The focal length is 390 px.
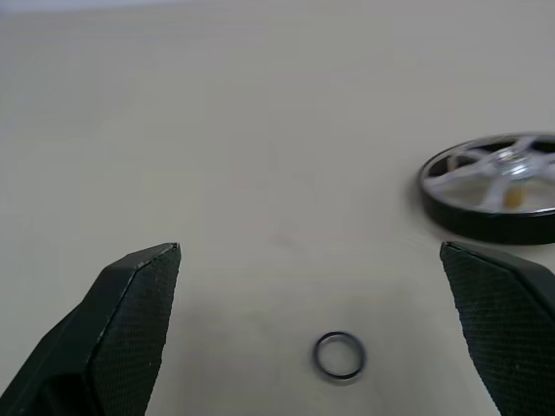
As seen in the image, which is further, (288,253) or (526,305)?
(288,253)

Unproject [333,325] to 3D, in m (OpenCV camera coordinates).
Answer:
(0.020, 0.043, 0.141)

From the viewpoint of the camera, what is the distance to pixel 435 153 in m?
0.219

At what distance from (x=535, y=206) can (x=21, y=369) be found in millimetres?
182

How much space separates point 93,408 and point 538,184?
0.191 meters

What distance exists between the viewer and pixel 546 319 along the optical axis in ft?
0.211

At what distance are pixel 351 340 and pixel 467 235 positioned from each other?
75 millimetres

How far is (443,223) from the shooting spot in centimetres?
17.7

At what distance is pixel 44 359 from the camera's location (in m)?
0.057

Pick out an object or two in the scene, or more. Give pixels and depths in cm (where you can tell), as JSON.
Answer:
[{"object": "tiny thin washer ring", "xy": [339, 356]}, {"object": "rotor", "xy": [501, 186], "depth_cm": 17.5}]

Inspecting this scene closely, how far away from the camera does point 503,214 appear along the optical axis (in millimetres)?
157

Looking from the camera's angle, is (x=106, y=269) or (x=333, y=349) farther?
(x=333, y=349)

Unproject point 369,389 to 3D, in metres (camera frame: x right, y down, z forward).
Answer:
(0.029, 0.058, 0.122)

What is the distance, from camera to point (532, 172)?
178 millimetres

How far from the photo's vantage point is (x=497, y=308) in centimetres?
7.7

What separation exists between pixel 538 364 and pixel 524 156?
14.8 centimetres

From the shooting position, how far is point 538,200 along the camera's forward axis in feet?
0.543

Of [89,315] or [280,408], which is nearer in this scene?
[89,315]
